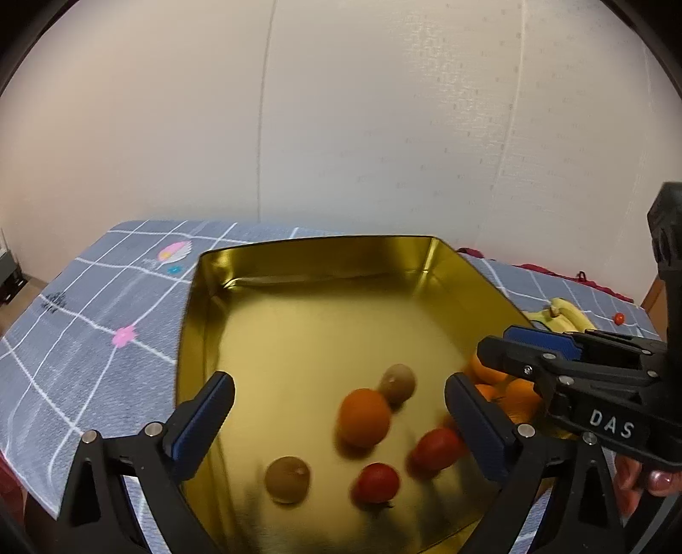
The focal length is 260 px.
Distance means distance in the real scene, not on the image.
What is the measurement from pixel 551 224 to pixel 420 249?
0.322 metres

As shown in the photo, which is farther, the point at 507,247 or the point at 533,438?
the point at 507,247

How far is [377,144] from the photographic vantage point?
0.342 m

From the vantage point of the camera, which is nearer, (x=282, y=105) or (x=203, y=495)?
(x=203, y=495)

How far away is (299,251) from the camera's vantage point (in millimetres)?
264

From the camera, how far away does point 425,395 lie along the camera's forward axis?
0.189m

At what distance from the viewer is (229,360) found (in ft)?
0.638

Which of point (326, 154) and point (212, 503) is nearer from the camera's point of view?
point (212, 503)

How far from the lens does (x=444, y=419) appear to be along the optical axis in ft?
0.565

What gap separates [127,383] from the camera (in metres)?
0.153

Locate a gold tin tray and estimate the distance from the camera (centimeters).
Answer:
(204, 324), 20.7 centimeters

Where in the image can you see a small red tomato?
(618, 318)

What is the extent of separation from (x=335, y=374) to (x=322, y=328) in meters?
0.050

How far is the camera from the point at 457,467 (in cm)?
14.1

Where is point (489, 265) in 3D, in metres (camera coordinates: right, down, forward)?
(0.247, -0.052, 0.372)

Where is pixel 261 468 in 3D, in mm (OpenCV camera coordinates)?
(-48, 107, 133)

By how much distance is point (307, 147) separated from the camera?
356 millimetres

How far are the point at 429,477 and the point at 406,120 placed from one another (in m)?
0.422

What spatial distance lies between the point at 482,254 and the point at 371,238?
27.4cm
